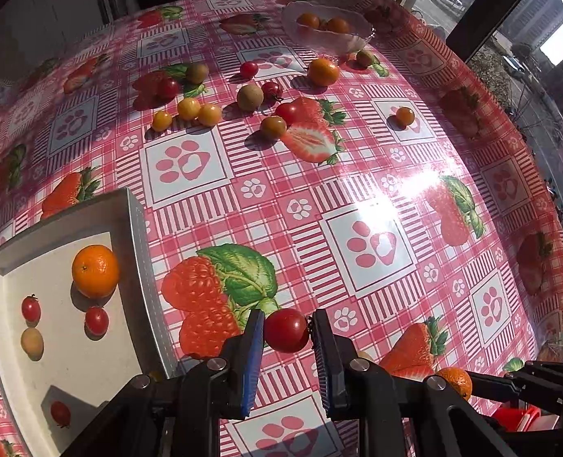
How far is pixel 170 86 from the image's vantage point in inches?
8.43

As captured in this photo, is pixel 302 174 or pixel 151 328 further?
pixel 302 174

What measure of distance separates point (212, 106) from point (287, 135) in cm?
7.6

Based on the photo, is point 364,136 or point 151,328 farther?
point 364,136

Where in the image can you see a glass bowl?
(352, 38)

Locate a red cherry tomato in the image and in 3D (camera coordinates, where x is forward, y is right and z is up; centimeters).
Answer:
(286,330), at (11.2, 0.2, -4.8)

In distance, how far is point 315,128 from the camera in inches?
9.20

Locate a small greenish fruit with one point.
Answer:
(32, 343)

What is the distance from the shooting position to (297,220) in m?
0.203

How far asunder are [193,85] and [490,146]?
0.403 m

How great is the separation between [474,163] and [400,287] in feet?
0.756

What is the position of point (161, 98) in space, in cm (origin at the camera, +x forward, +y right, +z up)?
(22.8, -13.1, 14.6)

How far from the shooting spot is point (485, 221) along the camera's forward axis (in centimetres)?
23.9

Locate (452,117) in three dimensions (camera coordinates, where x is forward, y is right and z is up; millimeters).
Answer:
(283, 248, 170)

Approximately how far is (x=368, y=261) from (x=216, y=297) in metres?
0.124

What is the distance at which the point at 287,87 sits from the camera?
250 millimetres

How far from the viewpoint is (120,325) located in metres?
0.154

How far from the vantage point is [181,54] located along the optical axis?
257 mm

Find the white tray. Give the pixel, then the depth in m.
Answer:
(139, 234), 0.158 m

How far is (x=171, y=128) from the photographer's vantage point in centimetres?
21.6
